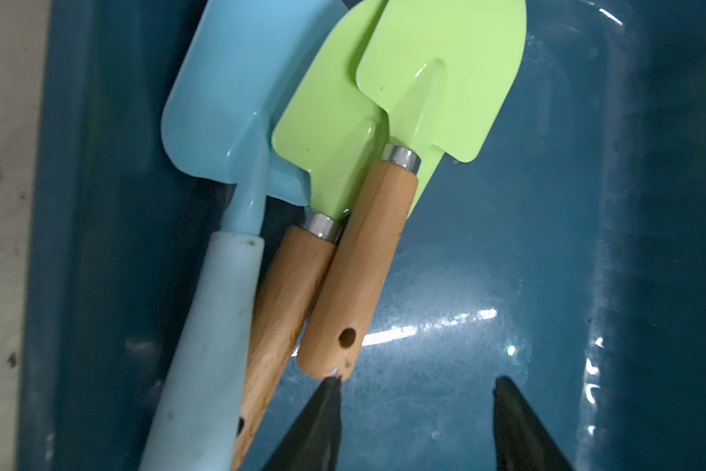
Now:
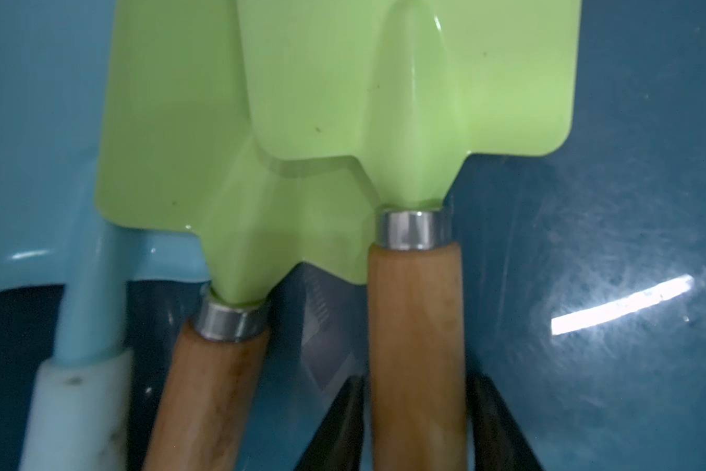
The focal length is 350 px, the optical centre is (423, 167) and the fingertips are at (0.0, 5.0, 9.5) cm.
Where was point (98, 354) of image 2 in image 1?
[256, 232]
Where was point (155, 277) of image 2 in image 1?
[273, 196]
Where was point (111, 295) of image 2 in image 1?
[265, 197]
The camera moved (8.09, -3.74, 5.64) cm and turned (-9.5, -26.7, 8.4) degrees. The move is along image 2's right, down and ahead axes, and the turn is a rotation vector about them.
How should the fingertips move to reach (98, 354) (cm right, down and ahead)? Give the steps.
In image 1: (256, 232)
Lens distortion: small
Without the rotation = (256, 232) rotated by (9.5, 26.7, -8.4) degrees = (437, 179)
Disparity in x = 437 - 98 = 339 px
Pixels from centre = 437 - 423 = 14 px
Depth = (focal length * move right - pixels from centre * move ahead) / disparity = (350 * 8.09 - 14 * 5.64) / 339 = (2831.5 - 78.96) / 339 = 2752.54 / 339 = 8.1 cm
Right of the camera ≈ -7.5 cm
Down from the camera ≈ 4.1 cm
Offset = (right, down, depth) - fingertips = (-7.5, 4.1, 8.1) - (0.0, 5.0, 9.5) = (-7.5, -0.9, -1.4) cm
Would the fingertips close on that exact spot? no
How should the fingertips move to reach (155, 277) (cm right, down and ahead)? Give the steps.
In image 1: (273, 196)
Lens distortion: small
Without the rotation = (273, 196) rotated by (9.5, 26.7, -8.4) degrees = (446, 145)
Disparity in x = 446 - 155 = 291 px
Pixels from centre = 446 - 423 = 23 px
Depth = (focal length * move right - pixels from centre * move ahead) / disparity = (350 * 8.09 - 23 * 5.64) / 291 = (2831.5 - 129.72) / 291 = 2701.78 / 291 = 9.3 cm
Right of the camera ≈ -7.1 cm
Down from the camera ≈ 2.7 cm
Offset = (right, down, depth) - fingertips = (-7.1, 2.7, 9.3) - (0.0, 5.0, 9.5) = (-7.1, -2.3, -0.2) cm
Would the fingertips close on that exact spot? no
